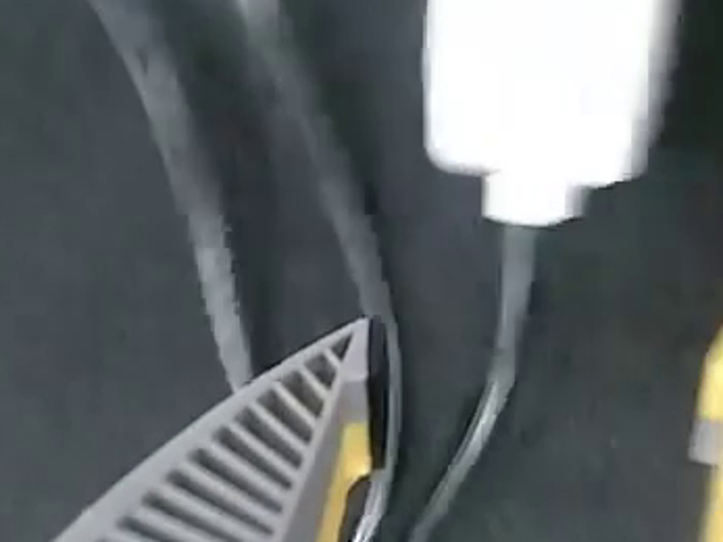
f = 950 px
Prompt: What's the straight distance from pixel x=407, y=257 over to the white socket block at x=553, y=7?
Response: approx. 2.2 inches

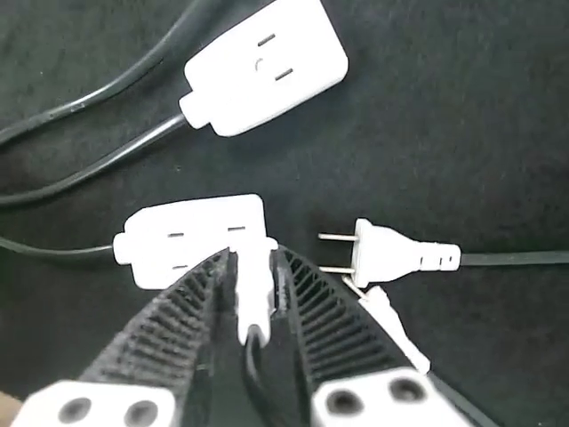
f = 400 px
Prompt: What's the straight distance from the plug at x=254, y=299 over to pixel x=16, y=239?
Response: approx. 4.7 inches

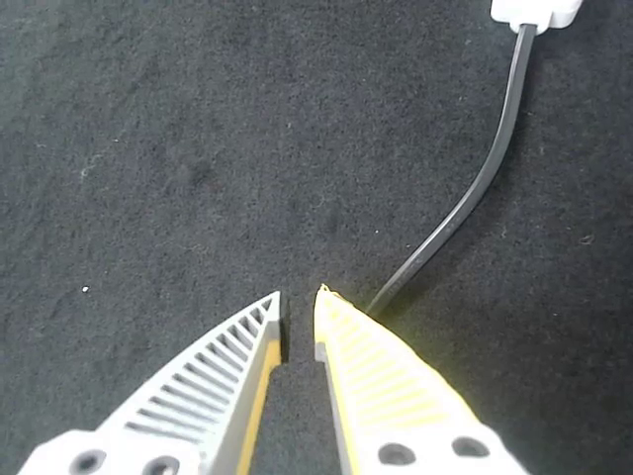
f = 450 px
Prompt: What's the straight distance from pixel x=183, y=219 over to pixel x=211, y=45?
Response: approx. 3.1 inches

